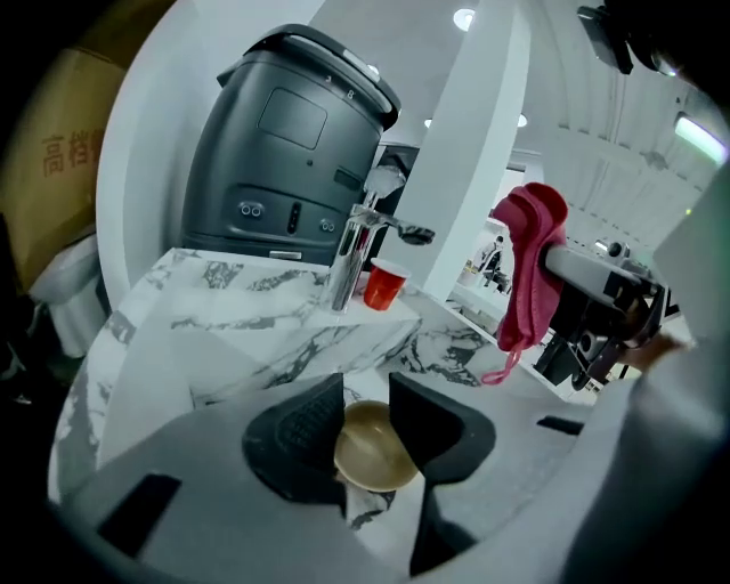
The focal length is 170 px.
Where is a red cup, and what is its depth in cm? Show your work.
Pixel: (384, 283)
Edges: (367, 280), (400, 291)
Span in pixels = √((400 − 367)² + (291 − 280)²) = 35 px
Physical span ≈ 5.7 cm
Distance = focal length × physical span / span in pixels = 170 × 5.7 / 35 = 27.7 cm
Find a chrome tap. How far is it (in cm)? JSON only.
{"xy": [347, 258], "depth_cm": 21.8}
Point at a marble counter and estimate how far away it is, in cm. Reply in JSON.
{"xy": [240, 330], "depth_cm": 15.0}
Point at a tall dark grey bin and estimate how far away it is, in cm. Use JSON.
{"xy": [290, 148], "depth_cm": 33.3}
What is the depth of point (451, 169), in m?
0.42
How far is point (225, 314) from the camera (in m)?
0.16
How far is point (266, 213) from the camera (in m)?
0.38
